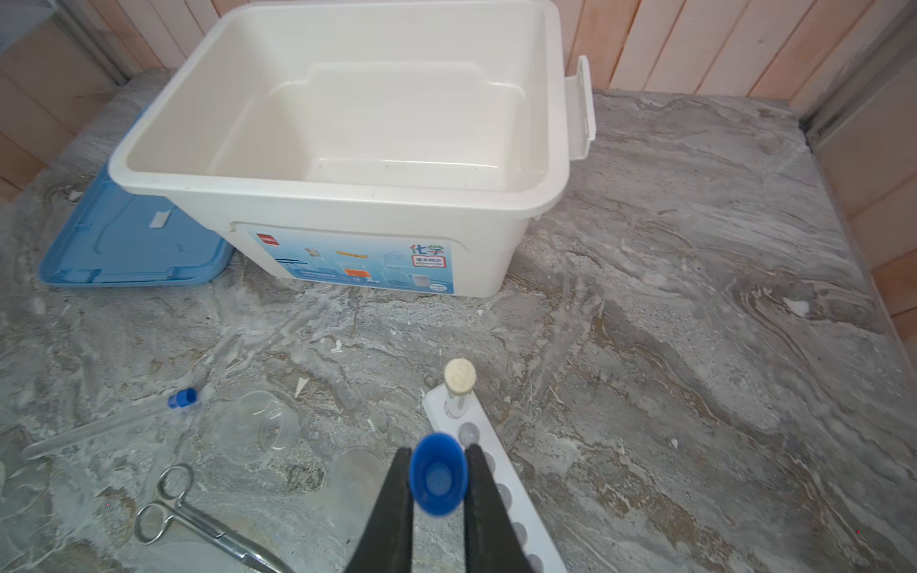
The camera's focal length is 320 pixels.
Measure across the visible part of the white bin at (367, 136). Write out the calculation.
True size ≈ 34.9 cm
Opposite edges: (117, 148), (588, 148)
Size in pixels = 588 - 117 = 471 px
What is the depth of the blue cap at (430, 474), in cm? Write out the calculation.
True size ≈ 1.5 cm
Opposite edges: (409, 474), (468, 474)
Size in pixels = 468 - 409 = 59 px
Distance from the camera = focal length * true size / size in pixels = 320 * 1.5 / 59 = 8.1 cm
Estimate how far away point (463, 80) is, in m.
0.347
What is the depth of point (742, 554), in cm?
24.0
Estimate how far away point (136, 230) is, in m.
0.428
